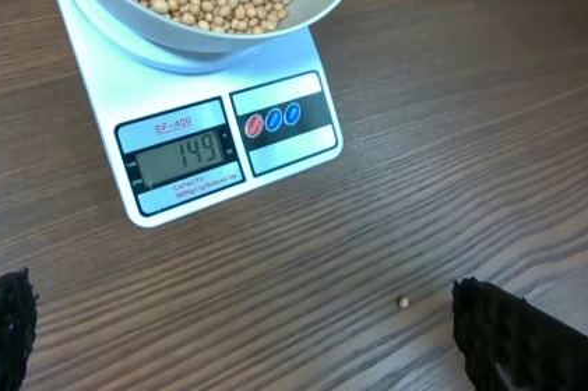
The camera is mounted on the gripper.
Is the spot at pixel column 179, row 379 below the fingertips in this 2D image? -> yes
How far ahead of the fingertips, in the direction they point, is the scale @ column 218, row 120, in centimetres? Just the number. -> 18.5
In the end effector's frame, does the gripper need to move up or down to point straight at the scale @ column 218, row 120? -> down
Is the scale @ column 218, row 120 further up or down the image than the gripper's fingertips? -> up
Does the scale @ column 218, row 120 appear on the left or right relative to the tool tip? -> left
